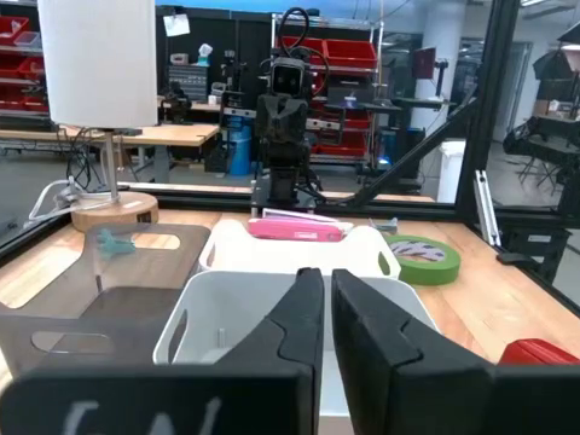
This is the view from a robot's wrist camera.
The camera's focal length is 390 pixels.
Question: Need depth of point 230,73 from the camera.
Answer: 4.53 m

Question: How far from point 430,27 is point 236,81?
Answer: 2.18 m

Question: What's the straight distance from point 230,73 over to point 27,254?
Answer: 4.35 m

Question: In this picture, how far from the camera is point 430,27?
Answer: 4.06 m

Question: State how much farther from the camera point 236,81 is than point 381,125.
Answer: 0.70 m

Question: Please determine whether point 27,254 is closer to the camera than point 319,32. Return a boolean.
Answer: True

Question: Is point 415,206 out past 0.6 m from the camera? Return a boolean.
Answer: True

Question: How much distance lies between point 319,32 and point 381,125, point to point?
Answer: 1.52 m

